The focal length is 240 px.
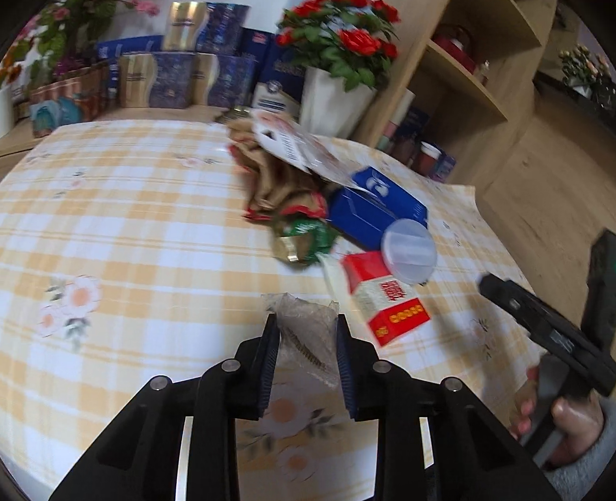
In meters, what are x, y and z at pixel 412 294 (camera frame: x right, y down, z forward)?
(0.101, 0.042, 0.217)

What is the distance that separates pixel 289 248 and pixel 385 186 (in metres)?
0.215

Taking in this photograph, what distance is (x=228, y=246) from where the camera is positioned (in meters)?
0.213

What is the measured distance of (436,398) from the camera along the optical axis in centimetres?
6.1

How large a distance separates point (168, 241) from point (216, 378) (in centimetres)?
16.5

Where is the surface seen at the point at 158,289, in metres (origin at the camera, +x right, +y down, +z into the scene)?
(-0.114, 0.029, 0.158)

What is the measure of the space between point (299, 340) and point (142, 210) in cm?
20.5

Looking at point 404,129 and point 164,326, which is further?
point 404,129

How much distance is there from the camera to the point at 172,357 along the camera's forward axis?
0.130m

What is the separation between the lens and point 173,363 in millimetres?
127

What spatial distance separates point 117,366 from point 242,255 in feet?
0.464

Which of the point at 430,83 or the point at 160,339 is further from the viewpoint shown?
the point at 430,83

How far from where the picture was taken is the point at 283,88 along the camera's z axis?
630mm

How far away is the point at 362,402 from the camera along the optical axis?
0.205 ft

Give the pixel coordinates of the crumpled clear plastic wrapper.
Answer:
(306, 331)

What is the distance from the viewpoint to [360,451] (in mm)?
123

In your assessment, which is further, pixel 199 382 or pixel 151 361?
pixel 151 361

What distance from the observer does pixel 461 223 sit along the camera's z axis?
0.505 meters
